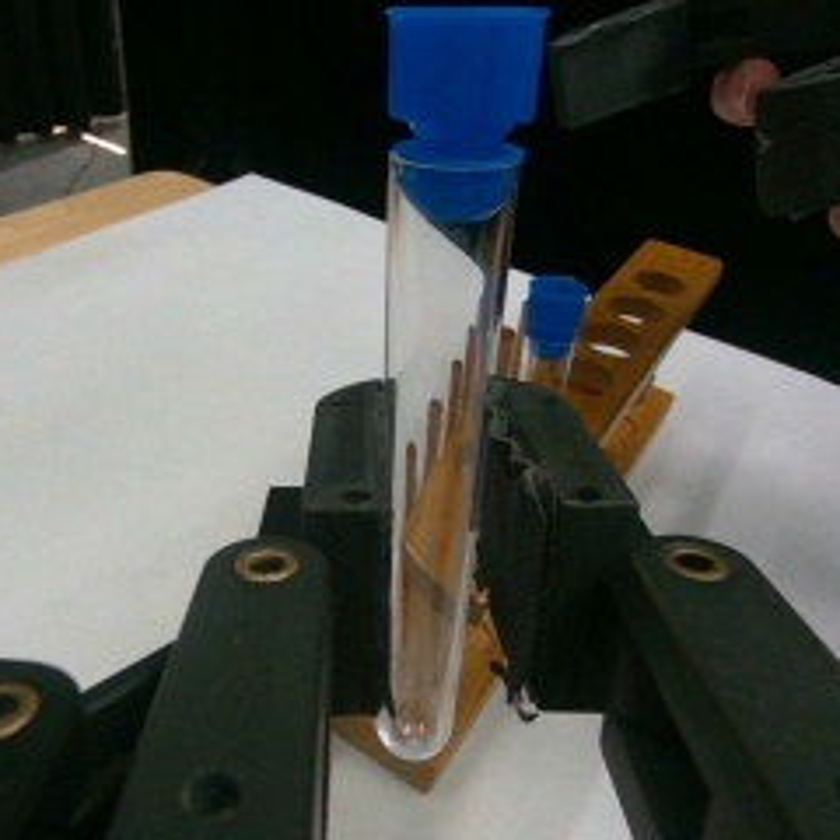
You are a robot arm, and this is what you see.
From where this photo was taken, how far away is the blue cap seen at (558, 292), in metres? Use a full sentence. The camera is separated from the blue cap seen at (558, 292) by 0.208 metres.
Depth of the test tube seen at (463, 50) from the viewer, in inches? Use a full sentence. In camera coordinates, the test tube seen at (463, 50) has a depth of 2.5 inches.
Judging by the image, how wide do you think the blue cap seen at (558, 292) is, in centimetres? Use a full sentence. The width across the blue cap seen at (558, 292) works out to 1.5 centimetres.
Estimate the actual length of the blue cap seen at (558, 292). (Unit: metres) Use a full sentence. A ruler laid along the blue cap seen at (558, 292) would read about 0.022 metres.
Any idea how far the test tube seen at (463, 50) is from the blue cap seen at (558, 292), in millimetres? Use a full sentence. The blue cap seen at (558, 292) lies at a distance from the test tube seen at (463, 50) of about 153 millimetres.
